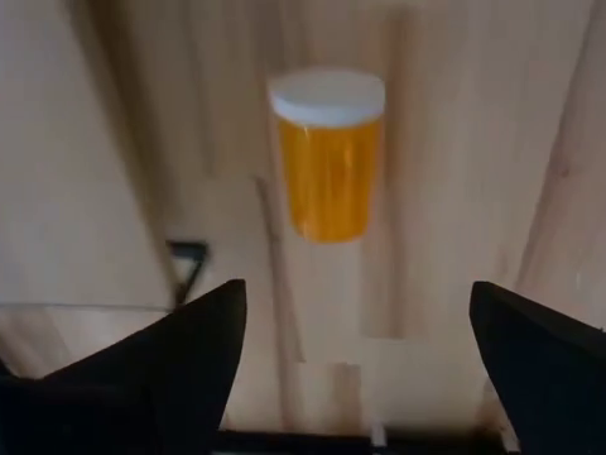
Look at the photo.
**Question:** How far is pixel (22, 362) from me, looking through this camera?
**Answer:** 34.8 cm

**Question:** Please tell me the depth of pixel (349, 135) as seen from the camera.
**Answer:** 15.4 cm

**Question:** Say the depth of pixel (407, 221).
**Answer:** 22.2 cm

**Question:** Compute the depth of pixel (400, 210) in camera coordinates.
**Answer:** 21.8 cm

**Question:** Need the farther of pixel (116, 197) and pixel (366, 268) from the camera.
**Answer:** Pixel (366, 268)

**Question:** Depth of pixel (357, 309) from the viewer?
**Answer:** 26.7 cm

